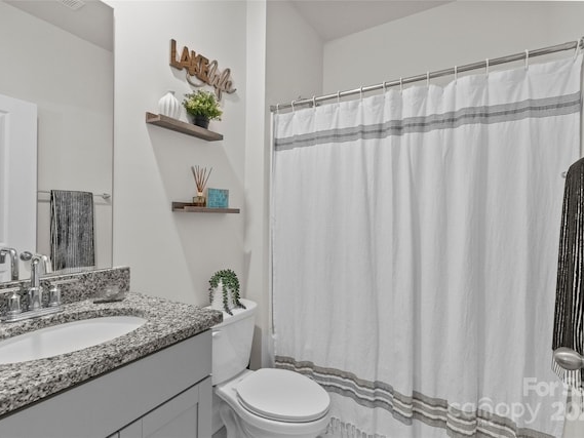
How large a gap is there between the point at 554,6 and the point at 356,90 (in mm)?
1230

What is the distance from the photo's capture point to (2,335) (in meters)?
0.87

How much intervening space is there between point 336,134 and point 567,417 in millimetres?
1593

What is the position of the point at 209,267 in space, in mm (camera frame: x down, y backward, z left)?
(273, -1807, 463)

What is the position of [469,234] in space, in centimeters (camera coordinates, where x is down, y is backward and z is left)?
(7, -138, -79)

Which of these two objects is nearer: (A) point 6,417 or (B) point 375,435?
(A) point 6,417

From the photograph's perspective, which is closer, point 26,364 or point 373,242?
point 26,364

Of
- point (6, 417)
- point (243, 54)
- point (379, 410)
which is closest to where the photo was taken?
point (6, 417)

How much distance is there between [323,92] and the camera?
2.70 m

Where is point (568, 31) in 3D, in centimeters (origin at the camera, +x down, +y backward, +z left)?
(-88, -144, -129)

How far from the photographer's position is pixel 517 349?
1291 mm

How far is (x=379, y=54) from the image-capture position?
247 cm

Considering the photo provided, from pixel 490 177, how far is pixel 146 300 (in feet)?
4.96

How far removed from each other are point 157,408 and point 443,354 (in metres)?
1.22

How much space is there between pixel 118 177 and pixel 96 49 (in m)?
0.51

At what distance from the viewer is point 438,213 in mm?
1454

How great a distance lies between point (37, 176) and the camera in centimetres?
110

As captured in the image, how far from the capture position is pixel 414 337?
1518mm

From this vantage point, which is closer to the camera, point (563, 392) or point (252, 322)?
point (563, 392)

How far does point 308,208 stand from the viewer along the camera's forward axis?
1.84 metres

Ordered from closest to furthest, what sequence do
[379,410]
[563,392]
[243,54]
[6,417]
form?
[6,417] → [563,392] → [379,410] → [243,54]

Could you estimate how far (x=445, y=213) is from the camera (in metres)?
1.46

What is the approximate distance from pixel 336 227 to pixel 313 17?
5.51 ft
